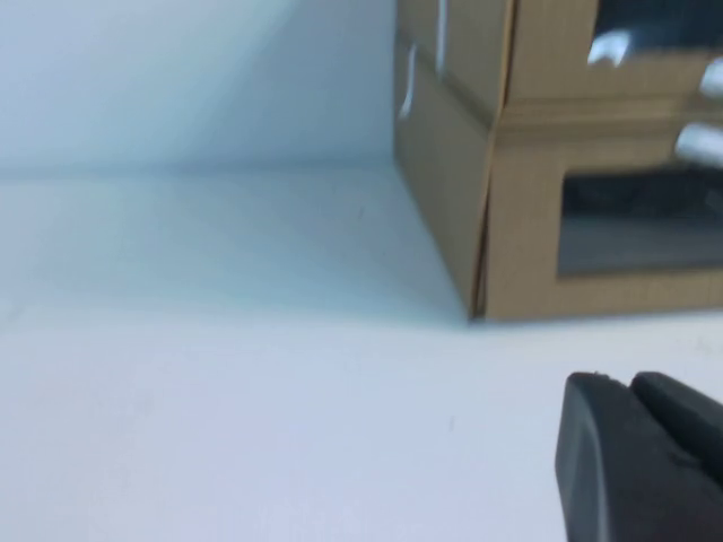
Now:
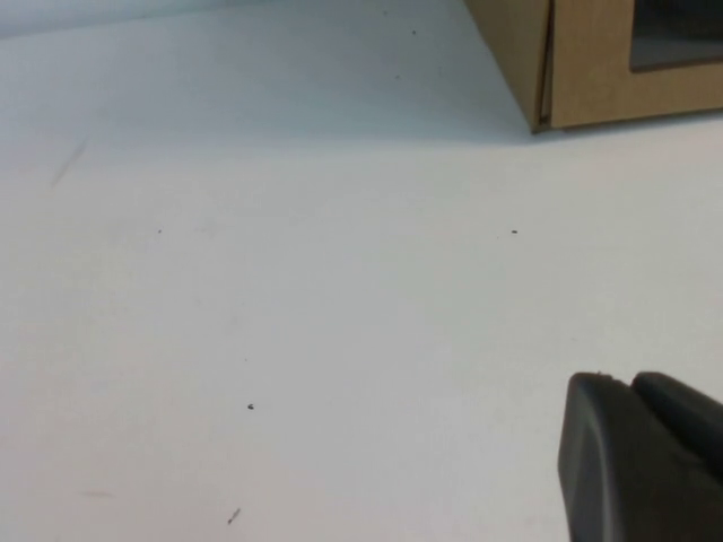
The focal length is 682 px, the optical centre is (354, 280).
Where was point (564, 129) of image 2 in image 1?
[498, 319]
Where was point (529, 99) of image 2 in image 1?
[466, 292]
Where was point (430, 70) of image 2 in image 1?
[377, 249]
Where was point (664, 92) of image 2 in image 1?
[589, 295]
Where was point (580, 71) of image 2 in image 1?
[512, 274]
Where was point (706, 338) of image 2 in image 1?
out of view
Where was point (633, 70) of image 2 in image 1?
[560, 277]
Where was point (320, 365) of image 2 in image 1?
out of view
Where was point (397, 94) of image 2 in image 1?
[344, 270]
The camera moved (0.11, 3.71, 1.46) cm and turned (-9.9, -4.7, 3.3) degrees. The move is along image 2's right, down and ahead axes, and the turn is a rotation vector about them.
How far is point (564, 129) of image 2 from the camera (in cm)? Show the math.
Match in image 1: (498, 319)
Lens distortion: small
Without the rotation = (498, 319) rotated by (9.9, 4.7, -3.3) degrees = (557, 190)
Shift in y = 190 - 129 = 61 px
Pixels from centre = 190 - 280 = -90 px
Depth = (focal length × move down - pixels from centre × move ahead) / shift = (682 × 3.71 - (-90) × 1.46) / 61 = (2530.22 - (-131.4)) / 61 = 2661.62 / 61 = 43.6 cm
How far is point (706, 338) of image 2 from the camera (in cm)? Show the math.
Match in image 1: out of view, so can't triangulate
Depth ≈ 29.2 cm
